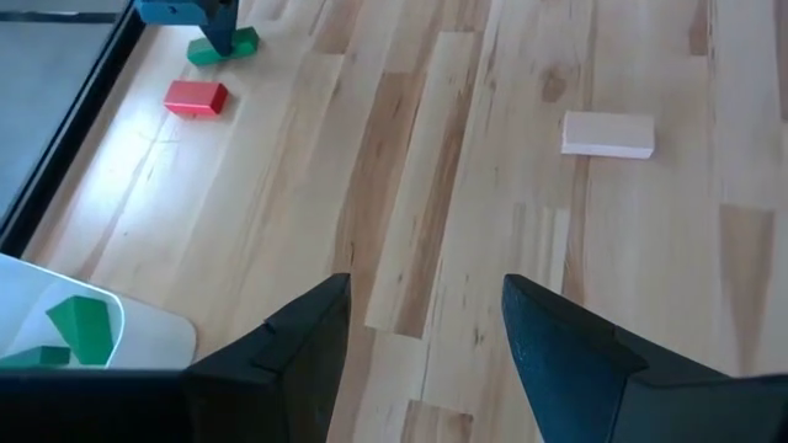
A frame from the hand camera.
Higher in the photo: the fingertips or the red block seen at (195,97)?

The red block seen at (195,97)

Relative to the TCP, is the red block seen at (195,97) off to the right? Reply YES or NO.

NO

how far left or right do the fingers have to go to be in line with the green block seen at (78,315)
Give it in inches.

Left: 10.3 in

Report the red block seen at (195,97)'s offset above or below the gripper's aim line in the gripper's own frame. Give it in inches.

Up: 1.6 in

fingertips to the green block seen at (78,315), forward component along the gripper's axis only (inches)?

Around 6.6 in

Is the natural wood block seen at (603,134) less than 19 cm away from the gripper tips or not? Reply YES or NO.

NO

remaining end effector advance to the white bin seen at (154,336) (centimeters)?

Around 13.2 cm

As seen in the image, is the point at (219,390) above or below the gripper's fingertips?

Below

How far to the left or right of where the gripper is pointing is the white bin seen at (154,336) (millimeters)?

Left: 177 mm

